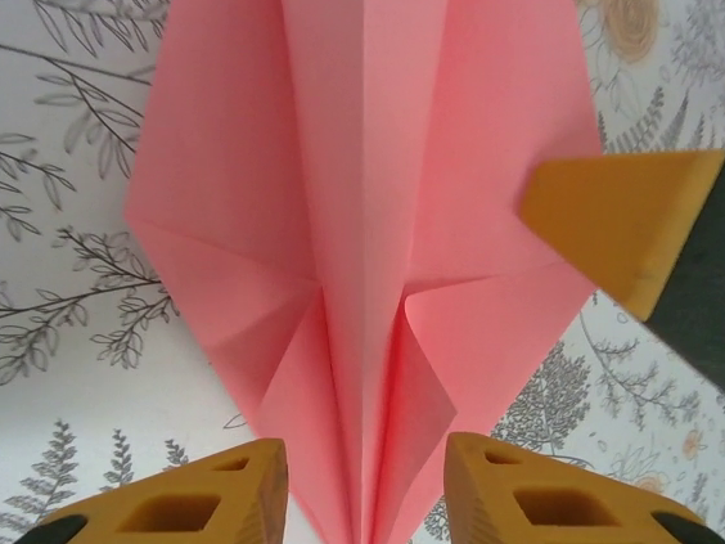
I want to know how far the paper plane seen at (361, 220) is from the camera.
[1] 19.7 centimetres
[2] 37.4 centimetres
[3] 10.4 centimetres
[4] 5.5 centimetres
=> [3]
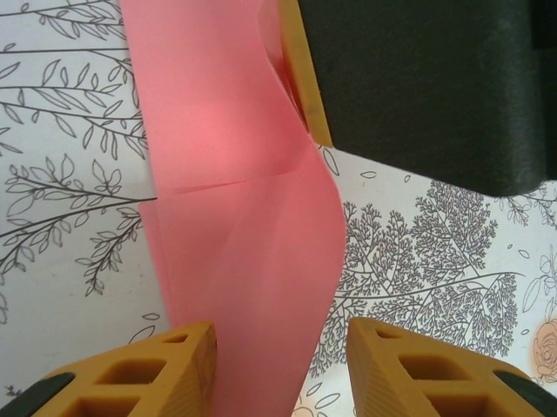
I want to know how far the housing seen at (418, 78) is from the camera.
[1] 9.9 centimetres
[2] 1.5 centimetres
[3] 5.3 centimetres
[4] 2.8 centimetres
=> [3]
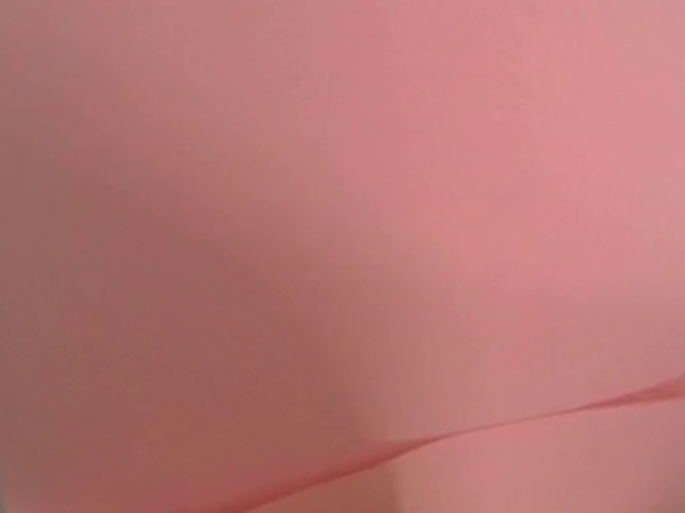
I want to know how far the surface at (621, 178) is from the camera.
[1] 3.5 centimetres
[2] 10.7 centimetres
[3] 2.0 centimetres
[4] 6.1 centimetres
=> [2]
